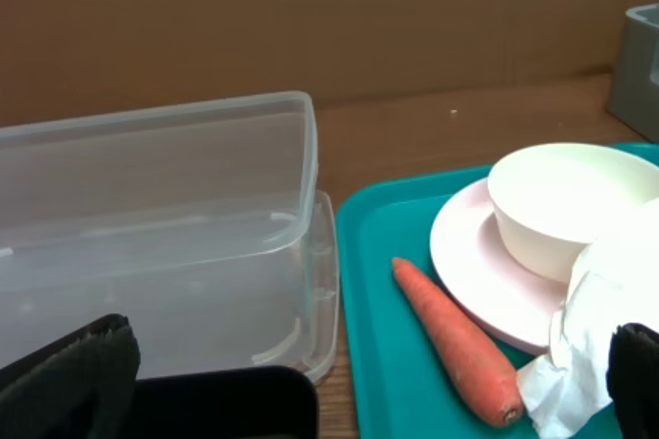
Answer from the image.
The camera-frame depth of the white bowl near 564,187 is 33.3 centimetres.
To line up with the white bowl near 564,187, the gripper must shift right.
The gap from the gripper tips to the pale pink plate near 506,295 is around 23.3 centimetres.
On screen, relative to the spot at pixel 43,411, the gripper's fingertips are higher.
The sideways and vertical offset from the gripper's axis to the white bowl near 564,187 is 12.8 centimetres to the right and 8.7 centimetres down.
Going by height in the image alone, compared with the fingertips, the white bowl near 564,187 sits higher.
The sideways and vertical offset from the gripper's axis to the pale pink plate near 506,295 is 8.3 centimetres to the right and 13.5 centimetres down.
